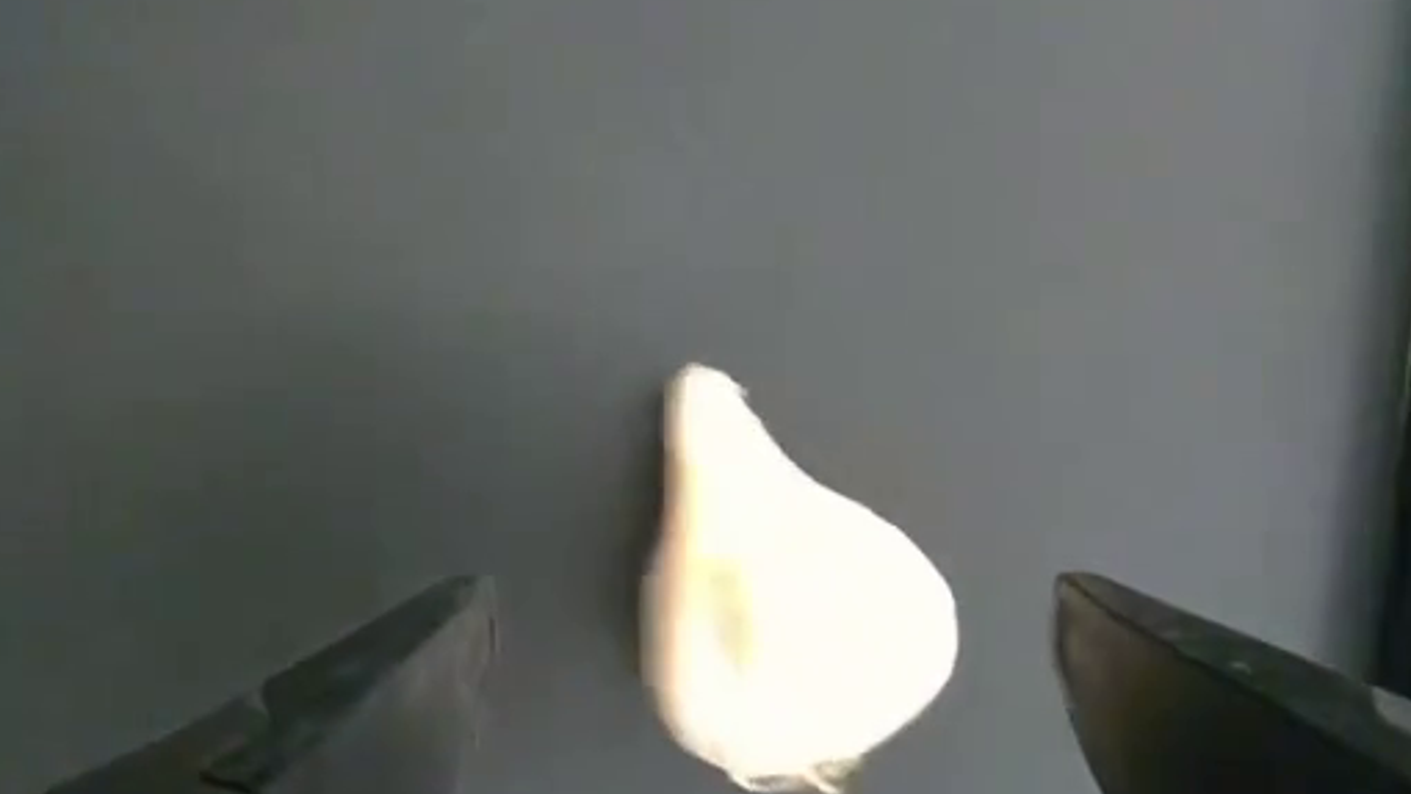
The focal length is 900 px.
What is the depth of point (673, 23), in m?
0.15
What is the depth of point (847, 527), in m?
0.14
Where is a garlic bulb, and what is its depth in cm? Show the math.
Position in the image: (800, 607)
Edge pixels: (656, 701), (842, 495)
Apparent size = √((842 − 656)² + (701 − 495)²) = 278 px
Actual size ≈ 4.3 cm
Depth = focal length × actual size ÷ apparent size = 900 × 4.3 ÷ 278 = 13.9 cm
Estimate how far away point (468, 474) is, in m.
0.15
